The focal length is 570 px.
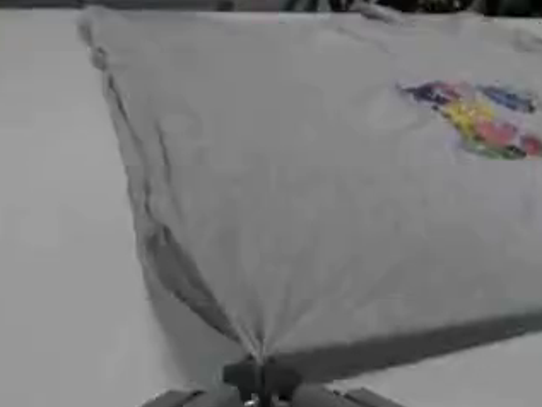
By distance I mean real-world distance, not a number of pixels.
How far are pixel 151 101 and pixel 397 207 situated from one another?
21.6cm

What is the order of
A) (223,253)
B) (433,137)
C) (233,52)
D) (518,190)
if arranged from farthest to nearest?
(233,52)
(433,137)
(518,190)
(223,253)

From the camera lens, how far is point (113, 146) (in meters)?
0.400

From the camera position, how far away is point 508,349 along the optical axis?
11.73 inches

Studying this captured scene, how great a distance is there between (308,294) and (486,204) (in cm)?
17.4

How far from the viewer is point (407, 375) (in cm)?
27.4

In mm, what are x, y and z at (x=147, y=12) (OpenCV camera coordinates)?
(-136, -208, 621)

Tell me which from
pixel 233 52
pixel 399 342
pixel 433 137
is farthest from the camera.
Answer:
pixel 233 52

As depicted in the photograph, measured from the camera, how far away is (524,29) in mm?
781

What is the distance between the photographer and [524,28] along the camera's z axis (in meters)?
0.794

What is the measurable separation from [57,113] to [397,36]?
0.422 m

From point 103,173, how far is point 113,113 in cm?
8.7

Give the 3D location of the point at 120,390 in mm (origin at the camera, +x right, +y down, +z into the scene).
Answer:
(-66, 82, 238)

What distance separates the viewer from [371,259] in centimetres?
33.9

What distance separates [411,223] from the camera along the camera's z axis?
0.375 m

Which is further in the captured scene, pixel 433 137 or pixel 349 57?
pixel 349 57

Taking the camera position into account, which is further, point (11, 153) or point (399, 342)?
point (11, 153)

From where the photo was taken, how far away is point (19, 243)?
0.994ft

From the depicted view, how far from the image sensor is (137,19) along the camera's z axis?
611 millimetres

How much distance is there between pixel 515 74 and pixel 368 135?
260 mm

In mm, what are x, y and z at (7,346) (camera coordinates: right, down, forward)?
(-121, 65, 247)

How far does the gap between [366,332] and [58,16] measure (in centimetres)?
48.3
